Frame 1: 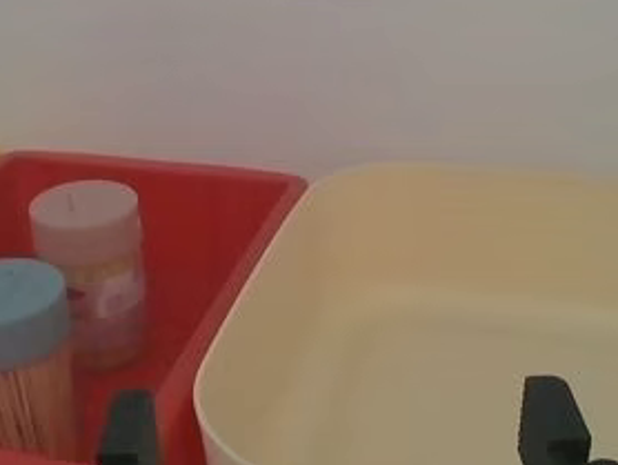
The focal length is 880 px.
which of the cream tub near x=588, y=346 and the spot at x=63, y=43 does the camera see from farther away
spot at x=63, y=43

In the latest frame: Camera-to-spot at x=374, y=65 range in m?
0.486

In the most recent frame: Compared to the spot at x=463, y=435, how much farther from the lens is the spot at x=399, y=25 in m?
0.087

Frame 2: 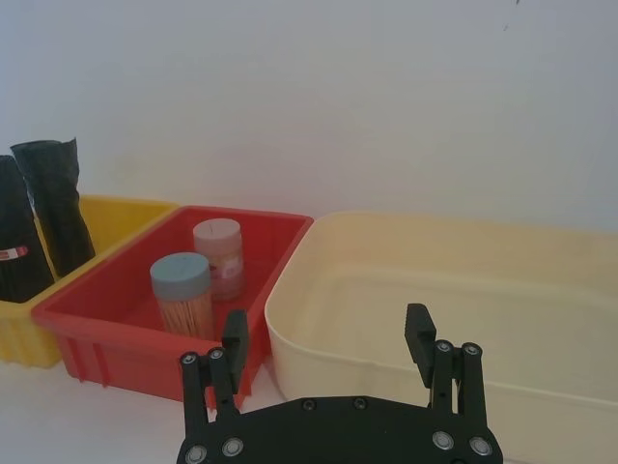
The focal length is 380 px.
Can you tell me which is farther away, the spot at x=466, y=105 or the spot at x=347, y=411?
spot at x=466, y=105

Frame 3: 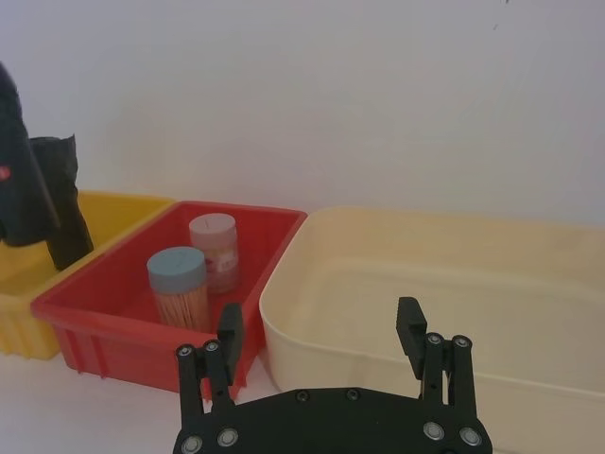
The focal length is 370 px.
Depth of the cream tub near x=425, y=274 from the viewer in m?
0.448

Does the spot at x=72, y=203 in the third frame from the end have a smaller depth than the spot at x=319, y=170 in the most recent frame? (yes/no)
yes

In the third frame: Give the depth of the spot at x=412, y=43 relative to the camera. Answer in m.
0.395

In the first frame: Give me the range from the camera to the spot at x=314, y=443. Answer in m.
0.378

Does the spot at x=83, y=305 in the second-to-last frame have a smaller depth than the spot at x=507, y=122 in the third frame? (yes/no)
yes

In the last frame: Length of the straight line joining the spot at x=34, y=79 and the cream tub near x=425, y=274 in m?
0.624

